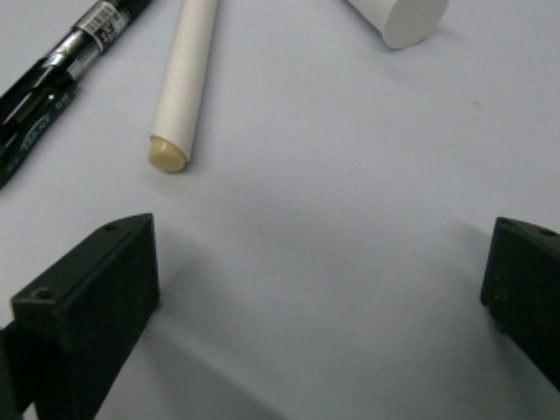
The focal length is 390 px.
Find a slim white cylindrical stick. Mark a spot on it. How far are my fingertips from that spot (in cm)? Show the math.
Where the fingertips would meet: at (312, 227), depth ~ 11.2 cm
Slim white cylindrical stick: at (171, 137), depth ~ 11.0 cm
Forward = object depth - fingertip depth = 11.0 - 11.2 = -0.2 cm
Right of the fingertips ~ -4.0 cm
Down from the fingertips ~ -2.5 cm
Distance = sqrt(forward**2 + right**2 + down**2) = sqrt((-0.2)**2 + (-4.0)**2 + (-2.5)**2) = 4.7 cm
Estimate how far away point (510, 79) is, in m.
0.137
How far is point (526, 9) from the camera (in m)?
0.156
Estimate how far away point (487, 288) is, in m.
0.097
